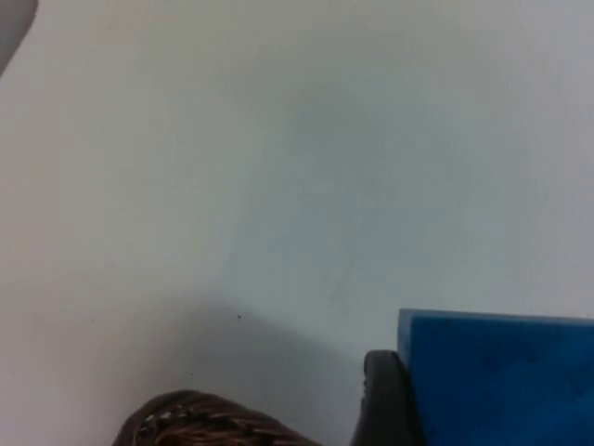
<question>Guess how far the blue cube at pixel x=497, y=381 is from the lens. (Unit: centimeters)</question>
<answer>Around 10.2 cm.</answer>
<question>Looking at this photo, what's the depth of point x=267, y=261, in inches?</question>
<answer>It's 13.4 in away.</answer>
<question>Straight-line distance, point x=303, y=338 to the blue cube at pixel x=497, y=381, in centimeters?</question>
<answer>Roughly 23.3 cm in a straight line.</answer>
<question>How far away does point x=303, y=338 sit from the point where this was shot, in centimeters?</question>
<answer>33.0 cm or so.</answer>
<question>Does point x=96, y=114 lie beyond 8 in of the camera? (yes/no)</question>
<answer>Yes.</answer>
